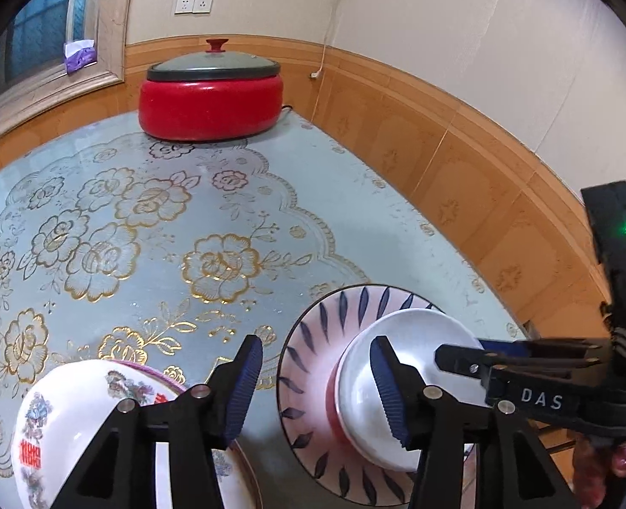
3D distance between the surface at 181,256 and the surface at 517,335 = 484 mm
the surface at 265,264 range from camera = 284 mm
the surface at 181,256 distance from lens = 263 mm
the surface at 106,397 range from camera = 119 mm
the surface at 106,397 → the surface at 525,288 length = 1232 mm
the surface at 235,397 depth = 77 mm
closer one (the surface at 525,288, the surface at 440,466) = the surface at 440,466
depth of the surface at 517,335 = 303 mm
